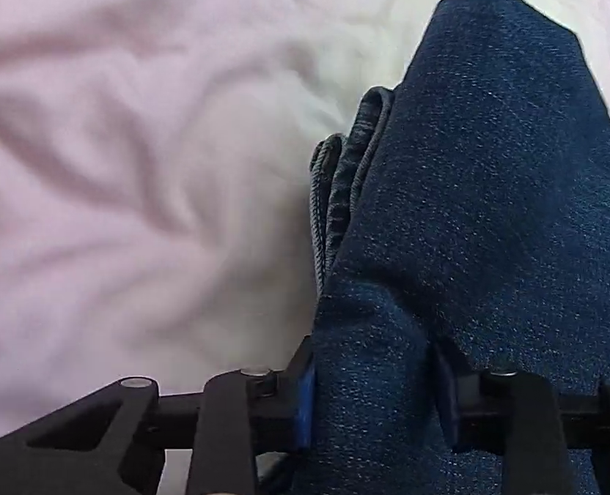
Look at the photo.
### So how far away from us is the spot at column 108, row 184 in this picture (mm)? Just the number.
183

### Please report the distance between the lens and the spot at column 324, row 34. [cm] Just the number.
24

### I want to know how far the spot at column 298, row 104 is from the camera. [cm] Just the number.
22

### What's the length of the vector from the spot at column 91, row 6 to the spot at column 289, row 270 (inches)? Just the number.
5

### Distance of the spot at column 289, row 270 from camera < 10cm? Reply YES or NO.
NO

